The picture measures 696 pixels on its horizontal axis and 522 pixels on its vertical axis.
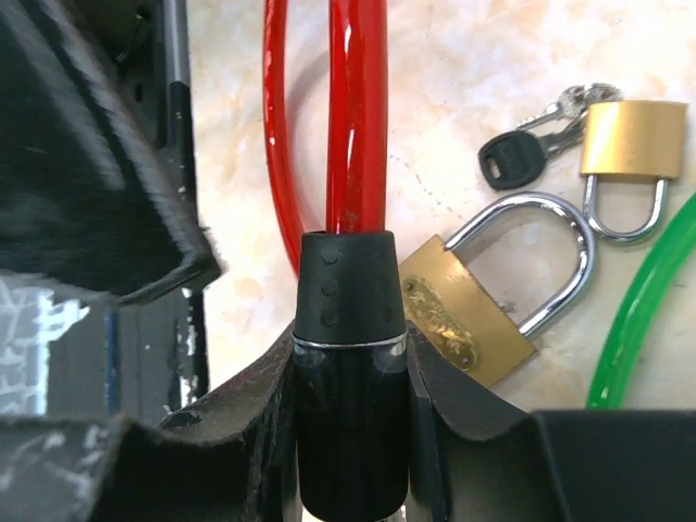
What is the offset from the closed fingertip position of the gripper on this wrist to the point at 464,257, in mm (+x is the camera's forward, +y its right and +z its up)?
(67, 51, 23)

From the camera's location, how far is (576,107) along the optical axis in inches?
8.13

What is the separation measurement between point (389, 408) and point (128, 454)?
0.225ft

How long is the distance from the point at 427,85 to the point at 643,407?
179mm

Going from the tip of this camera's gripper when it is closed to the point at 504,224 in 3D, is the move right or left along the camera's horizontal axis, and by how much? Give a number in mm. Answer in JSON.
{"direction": "right", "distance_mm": 68}

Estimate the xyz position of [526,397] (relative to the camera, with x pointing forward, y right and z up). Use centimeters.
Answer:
(19.2, 7.5, -5.7)

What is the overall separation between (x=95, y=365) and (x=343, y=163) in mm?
264

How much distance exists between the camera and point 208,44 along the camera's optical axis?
324 mm

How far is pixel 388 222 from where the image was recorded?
23.7 centimetres

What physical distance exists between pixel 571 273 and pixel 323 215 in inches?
4.99

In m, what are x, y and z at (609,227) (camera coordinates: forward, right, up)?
(0.191, 0.110, 0.014)

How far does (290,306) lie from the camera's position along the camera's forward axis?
25.1cm

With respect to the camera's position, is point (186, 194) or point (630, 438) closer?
point (630, 438)

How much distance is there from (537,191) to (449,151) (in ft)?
0.166

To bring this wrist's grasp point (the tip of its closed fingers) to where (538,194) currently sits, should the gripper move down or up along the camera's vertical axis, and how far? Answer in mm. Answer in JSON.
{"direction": "up", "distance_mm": 50}

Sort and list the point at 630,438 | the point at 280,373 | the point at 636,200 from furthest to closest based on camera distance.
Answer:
the point at 636,200, the point at 280,373, the point at 630,438

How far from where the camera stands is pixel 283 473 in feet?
0.267

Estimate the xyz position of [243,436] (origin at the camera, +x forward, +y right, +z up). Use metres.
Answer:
(0.063, -0.014, -0.023)

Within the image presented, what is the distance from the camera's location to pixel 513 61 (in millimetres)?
226

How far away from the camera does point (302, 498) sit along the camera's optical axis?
10.2 cm

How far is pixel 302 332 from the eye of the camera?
9.9cm

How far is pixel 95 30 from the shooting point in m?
0.320

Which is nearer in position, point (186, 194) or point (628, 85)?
point (628, 85)

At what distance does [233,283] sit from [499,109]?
0.170 meters

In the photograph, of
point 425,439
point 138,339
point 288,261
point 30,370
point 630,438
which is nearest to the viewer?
point 630,438

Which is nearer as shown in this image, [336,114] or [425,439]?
[425,439]

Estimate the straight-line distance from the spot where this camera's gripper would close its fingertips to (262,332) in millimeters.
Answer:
119
